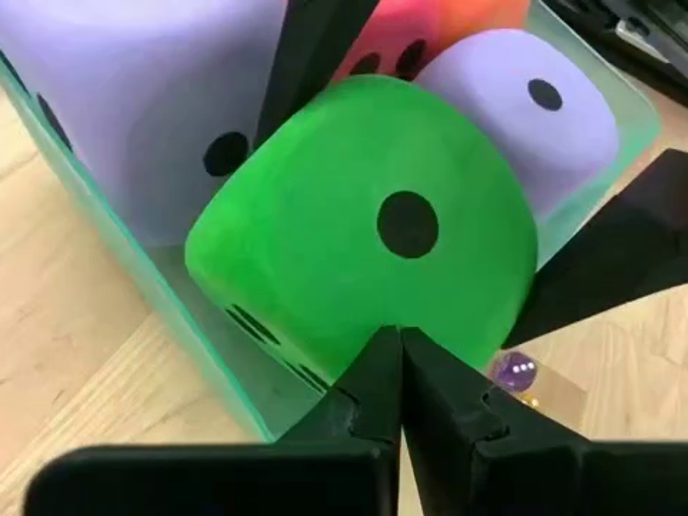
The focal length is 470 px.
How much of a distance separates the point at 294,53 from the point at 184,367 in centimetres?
11.8

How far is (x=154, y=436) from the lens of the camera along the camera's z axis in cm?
16.0

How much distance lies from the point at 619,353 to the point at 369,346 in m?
0.165

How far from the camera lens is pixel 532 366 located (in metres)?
0.195

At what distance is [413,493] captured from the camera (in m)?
0.166

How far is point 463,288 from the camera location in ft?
0.382

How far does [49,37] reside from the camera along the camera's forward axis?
0.113 metres

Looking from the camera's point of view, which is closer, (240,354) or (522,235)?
(522,235)

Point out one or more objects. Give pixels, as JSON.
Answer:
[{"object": "purple die", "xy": [543, 106]}]

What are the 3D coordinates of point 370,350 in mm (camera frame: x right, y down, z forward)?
(5, 18, 92)

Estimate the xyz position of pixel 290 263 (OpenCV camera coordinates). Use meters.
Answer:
(-0.012, 0.001, 0.106)

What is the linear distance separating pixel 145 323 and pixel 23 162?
0.291 feet

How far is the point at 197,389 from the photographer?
0.555 ft

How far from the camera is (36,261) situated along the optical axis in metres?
0.178

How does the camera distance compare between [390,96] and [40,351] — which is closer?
[390,96]

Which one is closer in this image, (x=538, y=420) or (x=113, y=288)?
(x=538, y=420)

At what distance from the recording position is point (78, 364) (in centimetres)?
16.6

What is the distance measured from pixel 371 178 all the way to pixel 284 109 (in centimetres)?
2.9
